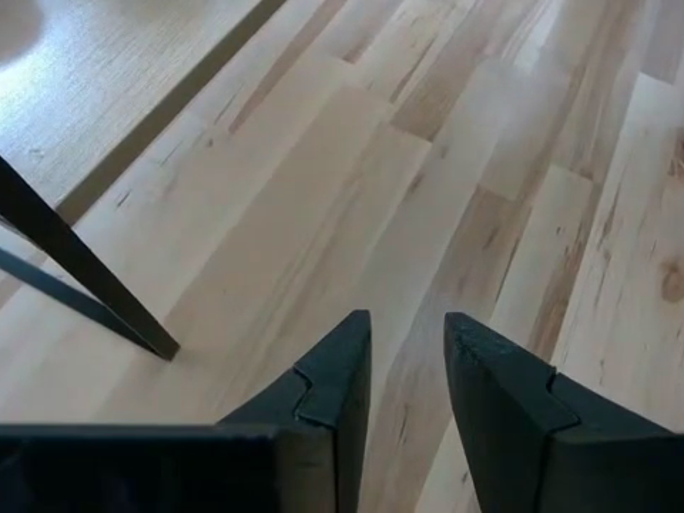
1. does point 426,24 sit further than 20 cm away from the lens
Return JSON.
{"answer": true}
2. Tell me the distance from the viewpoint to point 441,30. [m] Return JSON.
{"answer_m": 0.423}
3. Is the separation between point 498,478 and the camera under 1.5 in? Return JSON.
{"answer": false}
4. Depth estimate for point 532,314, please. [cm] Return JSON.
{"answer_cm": 29.6}
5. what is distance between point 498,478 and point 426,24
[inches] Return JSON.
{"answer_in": 17.2}
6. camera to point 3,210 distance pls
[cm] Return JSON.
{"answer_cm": 12.9}
